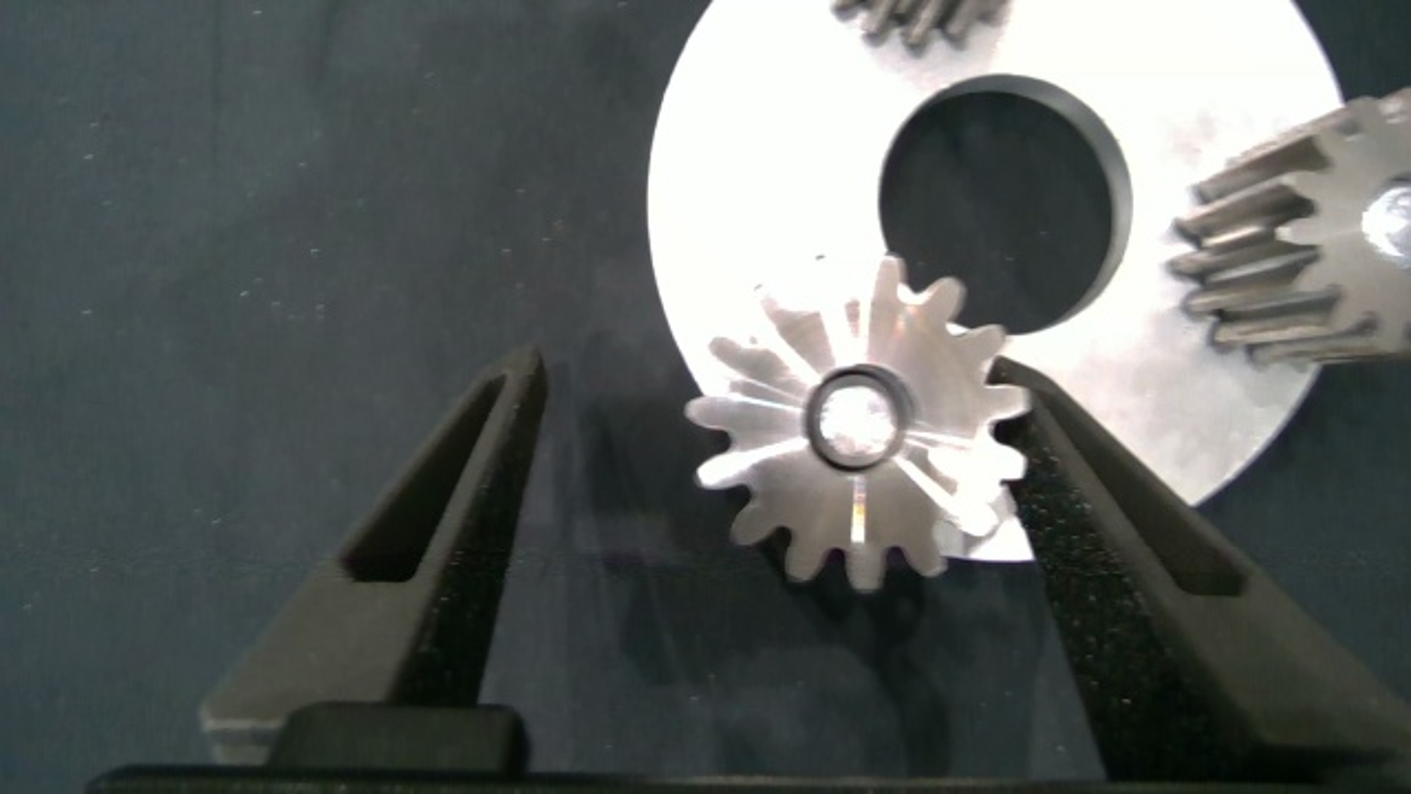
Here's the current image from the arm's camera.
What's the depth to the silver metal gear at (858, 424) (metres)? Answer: ~0.102 metres
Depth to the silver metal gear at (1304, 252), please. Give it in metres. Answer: ~0.117 metres
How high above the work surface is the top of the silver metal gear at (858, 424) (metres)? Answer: ~0.041 metres
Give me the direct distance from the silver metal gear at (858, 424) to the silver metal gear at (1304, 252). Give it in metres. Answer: ~0.084 metres
